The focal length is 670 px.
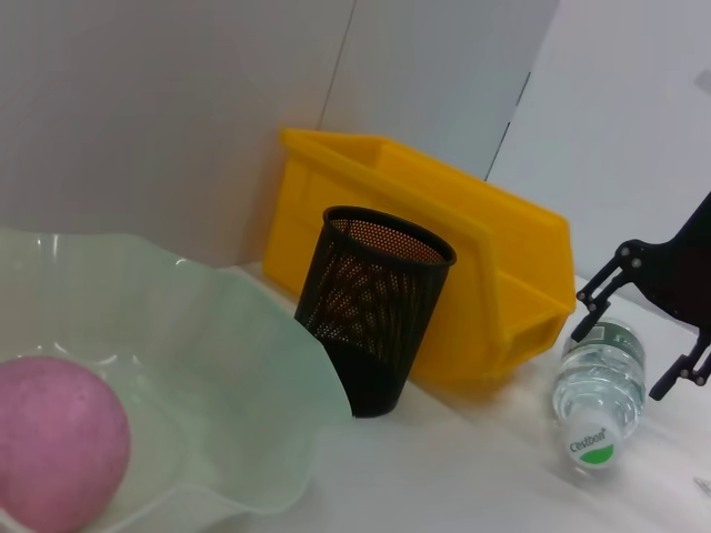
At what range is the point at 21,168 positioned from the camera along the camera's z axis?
1.176 feet

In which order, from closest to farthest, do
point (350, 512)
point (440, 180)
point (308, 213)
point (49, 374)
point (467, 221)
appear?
point (49, 374), point (350, 512), point (467, 221), point (308, 213), point (440, 180)

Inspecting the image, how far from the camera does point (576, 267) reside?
2.834 ft

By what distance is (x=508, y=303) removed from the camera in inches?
21.27

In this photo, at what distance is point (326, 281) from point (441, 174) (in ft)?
0.748

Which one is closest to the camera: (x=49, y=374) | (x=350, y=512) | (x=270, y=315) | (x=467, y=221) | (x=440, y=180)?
(x=49, y=374)

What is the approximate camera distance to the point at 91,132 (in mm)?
383

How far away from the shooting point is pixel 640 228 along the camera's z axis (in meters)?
0.818

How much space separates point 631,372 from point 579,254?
0.429 meters

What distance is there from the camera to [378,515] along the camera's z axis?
327 millimetres

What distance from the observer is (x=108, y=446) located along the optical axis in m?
0.243

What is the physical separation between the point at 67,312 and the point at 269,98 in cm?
21.5

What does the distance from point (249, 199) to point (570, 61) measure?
502 millimetres

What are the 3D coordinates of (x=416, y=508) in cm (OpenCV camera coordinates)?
(3.4, 12.0, 34.1)

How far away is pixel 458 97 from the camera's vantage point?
726 millimetres

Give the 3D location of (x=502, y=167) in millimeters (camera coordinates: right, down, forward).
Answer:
(203, -134, 891)

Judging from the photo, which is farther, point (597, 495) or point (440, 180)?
point (440, 180)

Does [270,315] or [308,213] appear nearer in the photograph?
[270,315]

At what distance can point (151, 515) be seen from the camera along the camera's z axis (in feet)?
0.707

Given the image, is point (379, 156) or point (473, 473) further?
point (379, 156)

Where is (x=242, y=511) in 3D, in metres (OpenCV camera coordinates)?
(-0.035, 0.080, 0.224)

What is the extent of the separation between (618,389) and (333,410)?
0.216 m

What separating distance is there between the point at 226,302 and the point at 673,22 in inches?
25.70
